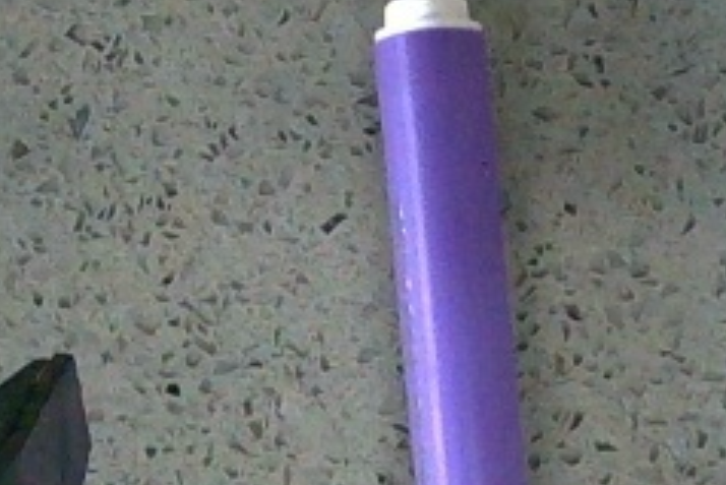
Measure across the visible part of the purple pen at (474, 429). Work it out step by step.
Physical size ≈ 1.5 cm
Edges: (410, 435), (520, 425)
Apparent size = sqrt((520 - 410)^2 + (435 - 425)^2) = 110 px
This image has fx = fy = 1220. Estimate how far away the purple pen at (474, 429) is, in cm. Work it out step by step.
Distance from the camera = focal length * physical size / apparent size = 1220 * 1.5 / 110 = 16.6 cm
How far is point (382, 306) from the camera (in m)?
0.170
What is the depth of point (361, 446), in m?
0.169
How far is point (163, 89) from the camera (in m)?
0.173
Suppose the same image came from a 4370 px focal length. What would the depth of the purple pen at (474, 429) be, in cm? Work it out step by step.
Distance from the camera = focal length * physical size / apparent size = 4370 * 1.5 / 110 = 59.6 cm
